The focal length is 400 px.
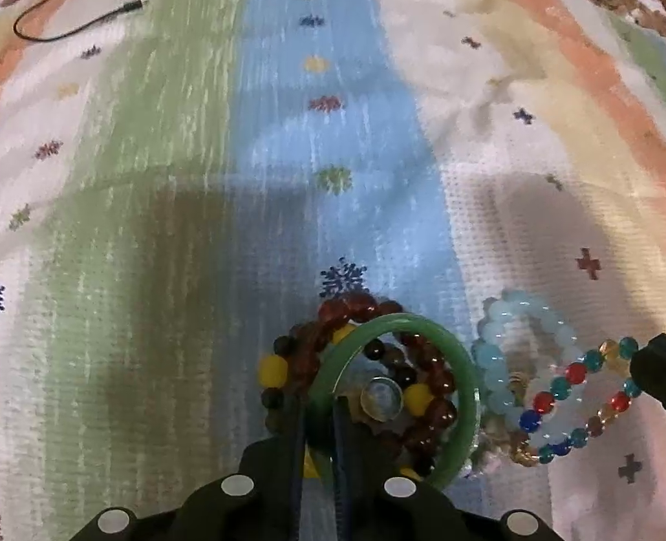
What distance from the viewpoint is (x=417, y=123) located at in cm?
23.1

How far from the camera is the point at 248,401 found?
0.507 feet

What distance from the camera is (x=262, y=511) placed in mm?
65

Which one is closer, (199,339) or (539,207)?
(199,339)

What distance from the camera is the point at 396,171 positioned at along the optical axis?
0.21 m

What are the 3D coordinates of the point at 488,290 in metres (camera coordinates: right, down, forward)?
(0.076, 0.009, 0.185)

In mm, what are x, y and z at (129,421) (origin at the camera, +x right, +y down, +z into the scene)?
(-85, 62, 142)

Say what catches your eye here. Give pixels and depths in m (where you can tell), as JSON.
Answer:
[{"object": "black cable", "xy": [130, 6]}, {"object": "dark red bead bracelet", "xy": [356, 309]}, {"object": "striped blanket", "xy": [180, 147], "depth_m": 0.211}, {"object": "yellow-and-dark bead bracelet", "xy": [273, 371]}, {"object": "green bangle", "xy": [401, 320]}]

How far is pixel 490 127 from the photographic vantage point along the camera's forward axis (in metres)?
0.23

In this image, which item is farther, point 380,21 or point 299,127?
point 380,21

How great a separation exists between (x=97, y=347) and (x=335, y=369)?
11.0 centimetres

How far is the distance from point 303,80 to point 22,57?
11.59 inches

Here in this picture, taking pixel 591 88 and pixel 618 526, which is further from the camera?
pixel 591 88

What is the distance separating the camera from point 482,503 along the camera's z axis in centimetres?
14.2

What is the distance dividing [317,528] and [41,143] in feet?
0.94

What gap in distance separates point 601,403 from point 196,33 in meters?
0.37

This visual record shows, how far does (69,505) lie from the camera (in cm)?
11.9

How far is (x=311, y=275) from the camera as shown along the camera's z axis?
0.599ft
